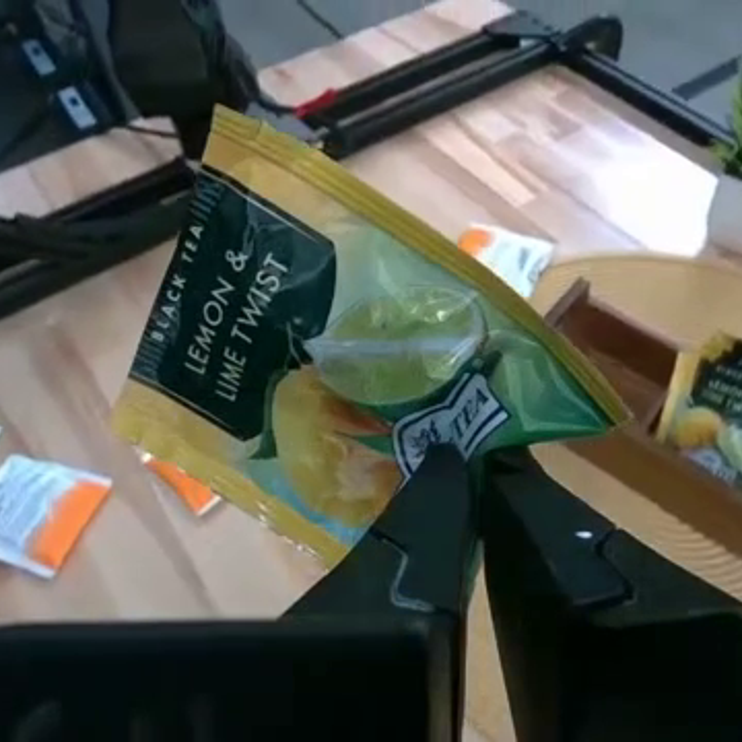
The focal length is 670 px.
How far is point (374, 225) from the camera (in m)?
0.110
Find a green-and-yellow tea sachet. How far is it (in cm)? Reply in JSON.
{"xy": [345, 349], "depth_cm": 11.2}
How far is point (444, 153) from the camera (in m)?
0.615
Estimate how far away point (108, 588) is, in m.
0.383
